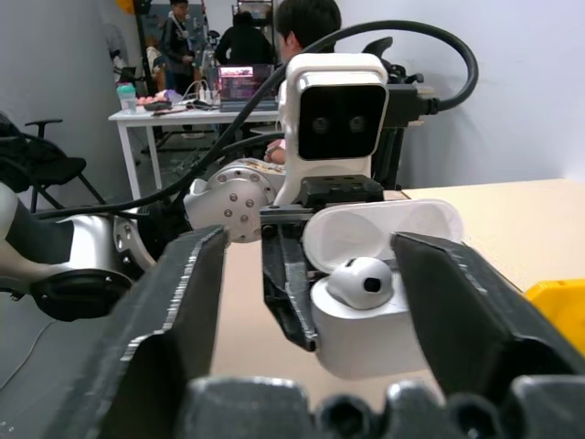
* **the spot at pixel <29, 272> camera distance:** 23.9 centimetres
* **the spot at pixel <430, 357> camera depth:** 8.1 centimetres
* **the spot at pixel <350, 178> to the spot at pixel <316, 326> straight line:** 9.2 centimetres
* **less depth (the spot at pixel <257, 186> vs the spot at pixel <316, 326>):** the spot at pixel <316, 326>
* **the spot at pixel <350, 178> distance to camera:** 18.3 centimetres
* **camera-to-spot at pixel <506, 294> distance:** 6.6 centimetres
